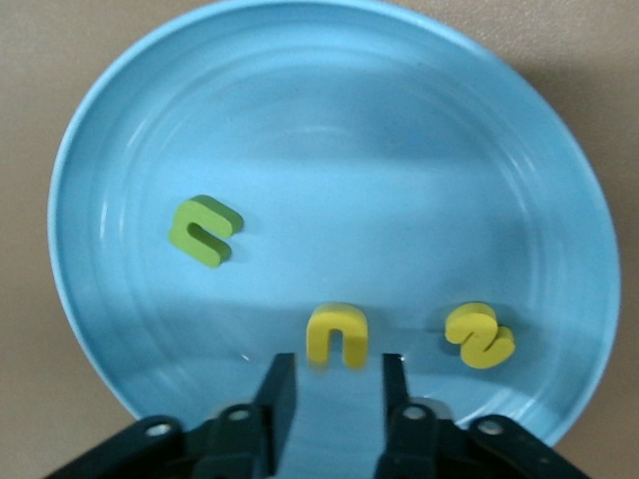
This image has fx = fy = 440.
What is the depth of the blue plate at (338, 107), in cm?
15.1
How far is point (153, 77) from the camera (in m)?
0.139
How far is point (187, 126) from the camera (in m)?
0.153
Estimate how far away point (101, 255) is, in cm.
16.8
